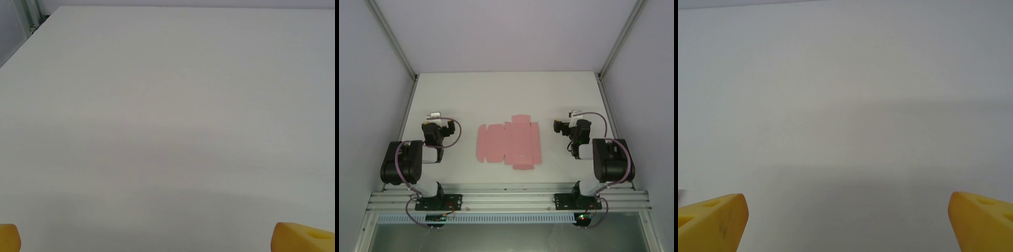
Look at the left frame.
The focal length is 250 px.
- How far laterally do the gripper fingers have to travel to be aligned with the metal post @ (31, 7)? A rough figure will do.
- From here, 177 mm to the left.
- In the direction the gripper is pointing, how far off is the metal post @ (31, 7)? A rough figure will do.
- Roughly 388 mm.
